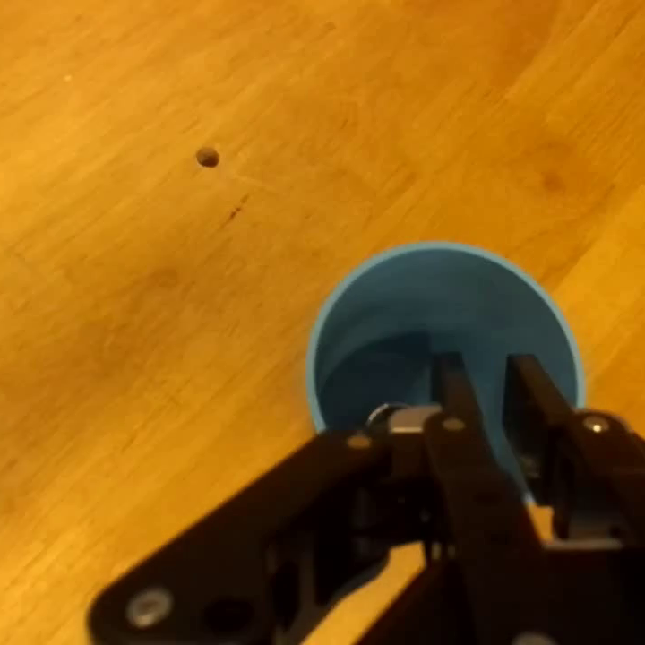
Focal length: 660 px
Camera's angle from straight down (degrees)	16
